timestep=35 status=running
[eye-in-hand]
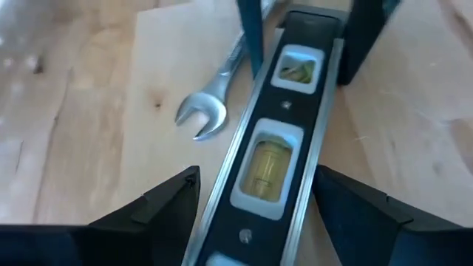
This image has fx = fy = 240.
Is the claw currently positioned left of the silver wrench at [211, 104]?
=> no
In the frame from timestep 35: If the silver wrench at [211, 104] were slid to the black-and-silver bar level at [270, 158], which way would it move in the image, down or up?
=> down
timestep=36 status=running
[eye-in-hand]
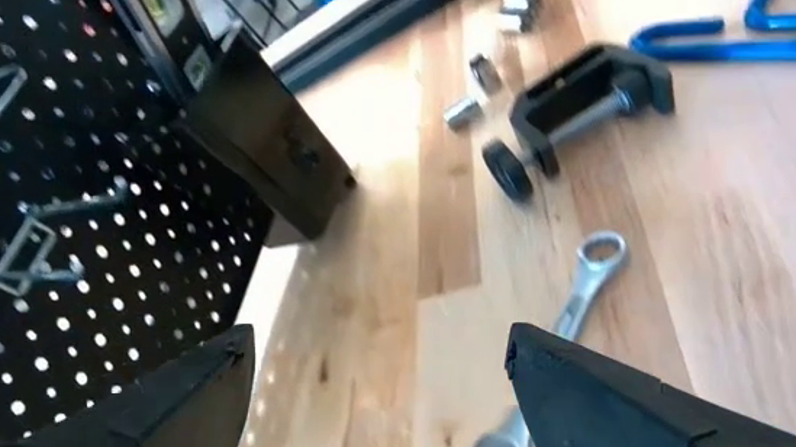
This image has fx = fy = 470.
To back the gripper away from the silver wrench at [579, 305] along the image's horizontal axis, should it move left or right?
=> left
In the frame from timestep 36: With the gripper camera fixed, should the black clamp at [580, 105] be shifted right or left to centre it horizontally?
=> left
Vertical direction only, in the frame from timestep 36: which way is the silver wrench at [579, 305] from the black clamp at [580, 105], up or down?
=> down
